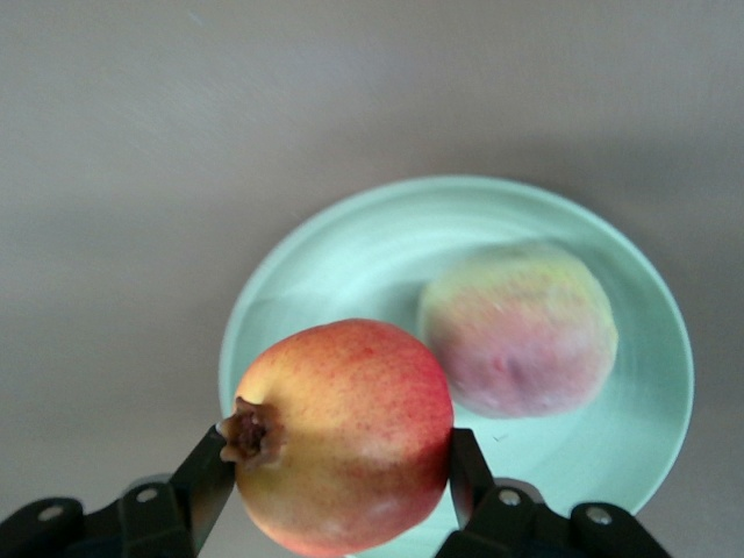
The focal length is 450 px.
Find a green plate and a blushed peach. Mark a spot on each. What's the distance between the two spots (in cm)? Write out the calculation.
Green plate: at (273, 309), depth ≈ 22.4 cm
Blushed peach: at (520, 330), depth ≈ 16.8 cm
Gap across the image ≈ 10.5 cm
Depth gap = 22.4 - 16.8 = 5.6 cm
Straight-line distance = √(gap across the image² + depth gap²) = √(10.5² + 5.6²) = 11.9 cm
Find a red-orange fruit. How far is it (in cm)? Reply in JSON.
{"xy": [344, 430], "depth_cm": 12.1}
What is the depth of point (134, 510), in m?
0.105
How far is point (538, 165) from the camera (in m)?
0.205
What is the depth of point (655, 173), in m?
0.201
